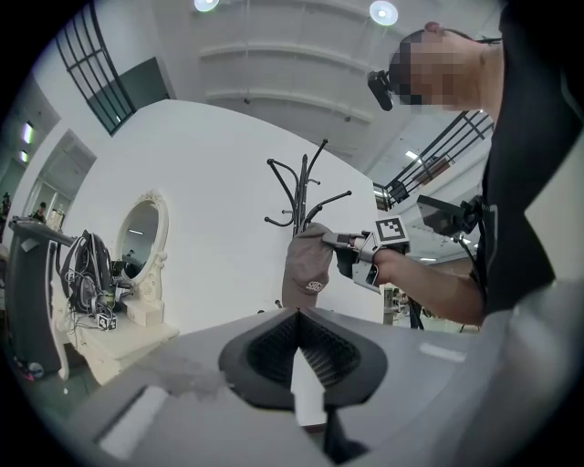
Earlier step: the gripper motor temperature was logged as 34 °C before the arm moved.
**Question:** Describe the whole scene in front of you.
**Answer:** A person in a dark top stands on the right, with a device on their hand, near a black coat rack and a greyish-brown cap. On the left is a cream dressing table with dark gear and cables on it, against a white wall. Your dark, ribbed gripper fingers are at the bottom of the view.

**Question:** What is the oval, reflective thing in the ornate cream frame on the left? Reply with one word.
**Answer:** Mirror

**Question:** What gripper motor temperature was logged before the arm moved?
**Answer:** The gripper motor temperature was logged as 34 °C.

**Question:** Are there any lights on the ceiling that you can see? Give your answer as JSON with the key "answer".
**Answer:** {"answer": "yes"}

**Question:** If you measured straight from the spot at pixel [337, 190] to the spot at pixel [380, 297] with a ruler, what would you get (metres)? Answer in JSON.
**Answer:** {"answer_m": 0.83}

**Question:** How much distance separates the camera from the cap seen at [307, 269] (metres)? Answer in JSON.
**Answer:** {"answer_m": 0.35}

